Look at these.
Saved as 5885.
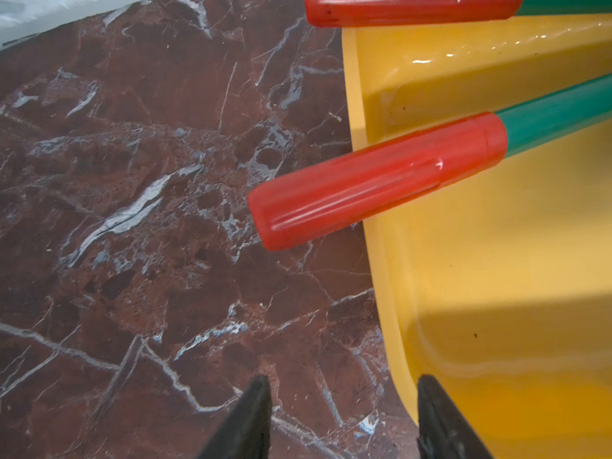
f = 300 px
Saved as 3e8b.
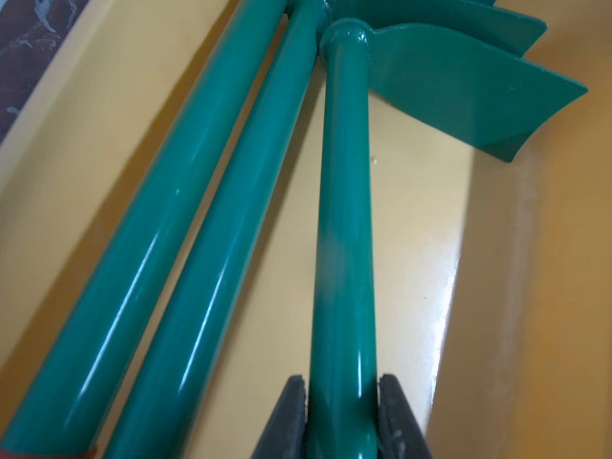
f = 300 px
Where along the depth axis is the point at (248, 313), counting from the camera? 16.3 cm
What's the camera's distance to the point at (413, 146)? 18.7 cm
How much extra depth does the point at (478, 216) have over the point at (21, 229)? 5.9 cm
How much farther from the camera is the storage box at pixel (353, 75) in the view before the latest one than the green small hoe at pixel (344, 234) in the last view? 4.4 cm
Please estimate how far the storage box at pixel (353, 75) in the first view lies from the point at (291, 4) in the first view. 15.2 cm
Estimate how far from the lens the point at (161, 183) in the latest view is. 12.3 cm
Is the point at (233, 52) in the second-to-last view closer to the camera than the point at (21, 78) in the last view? no
